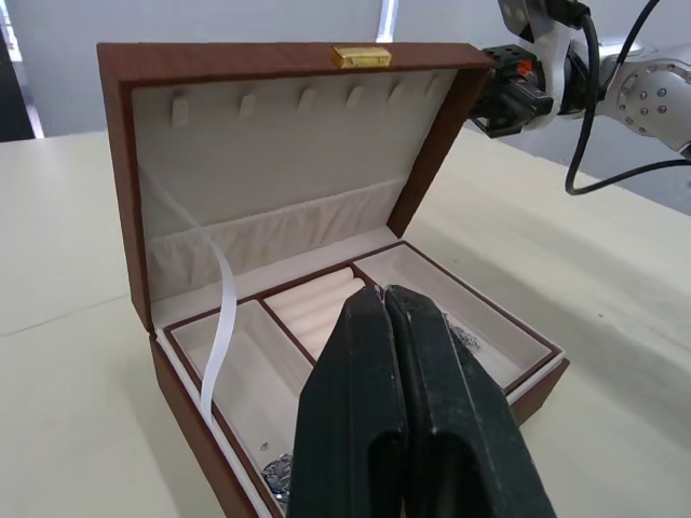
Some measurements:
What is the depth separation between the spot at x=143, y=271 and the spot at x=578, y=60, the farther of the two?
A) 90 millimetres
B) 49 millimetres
A)
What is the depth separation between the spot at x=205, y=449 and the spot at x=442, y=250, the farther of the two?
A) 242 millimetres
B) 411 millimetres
A)
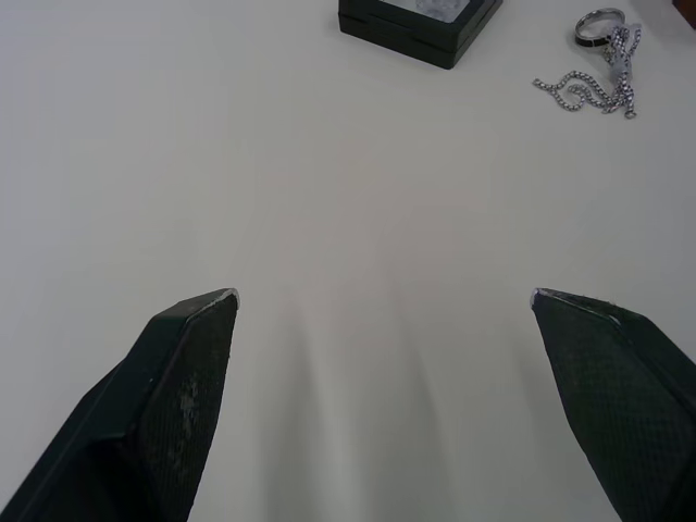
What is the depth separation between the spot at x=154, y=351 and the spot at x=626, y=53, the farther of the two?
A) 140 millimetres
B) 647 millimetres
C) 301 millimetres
A)
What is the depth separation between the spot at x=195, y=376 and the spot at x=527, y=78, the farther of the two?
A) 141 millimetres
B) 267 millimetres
A)
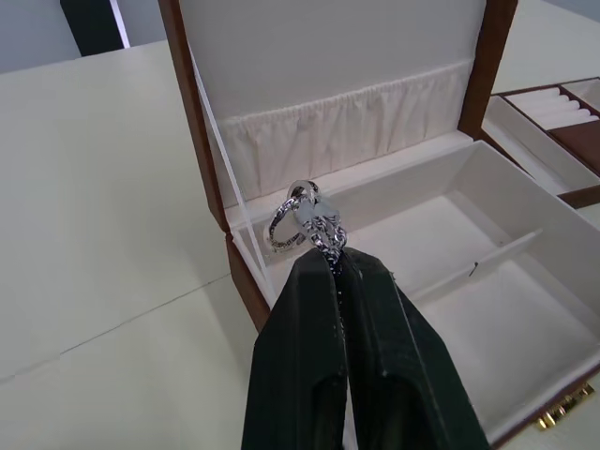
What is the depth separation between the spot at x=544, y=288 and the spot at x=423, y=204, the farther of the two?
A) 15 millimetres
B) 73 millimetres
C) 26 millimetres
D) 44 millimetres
D)
